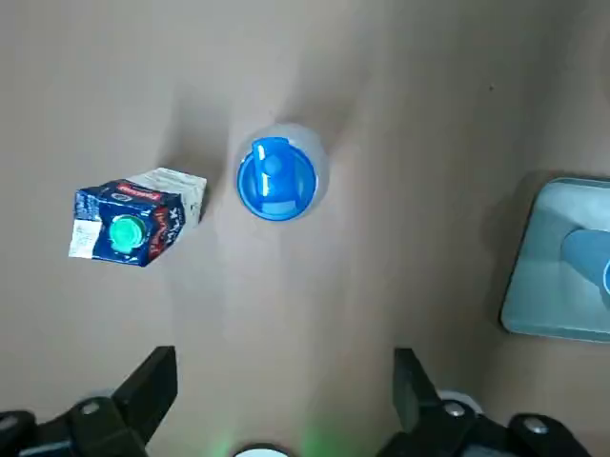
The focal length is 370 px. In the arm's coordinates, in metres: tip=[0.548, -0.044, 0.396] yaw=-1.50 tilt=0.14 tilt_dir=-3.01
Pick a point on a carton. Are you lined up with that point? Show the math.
Carton: pixel (139, 229)
Where the gripper would land: (303, 197)
Error right in the image: about -0.155 m
Error up in the image: about 0.002 m
Image right, in the arm's axes = (cos(yaw), sin(yaw)) = (cos(-1.50), sin(-1.50)) = (0.071, -0.997)
Image up, in the arm's axes = (-sin(yaw), cos(yaw)) = (0.997, 0.071)
Move = error right * image right + error up * image up = -0.155 * (0.071, -0.997) + 0.002 * (0.997, 0.071) = (-0.009, 0.155) m
New position = tip + move = (0.548, -0.044) + (-0.009, 0.155) = (0.539, 0.111) m
Length of the move = sqrt((-0.009)^2 + 0.155^2) = 0.155 m
Lined up (within 0.02 m)? 0.155 >= 0.02, so no
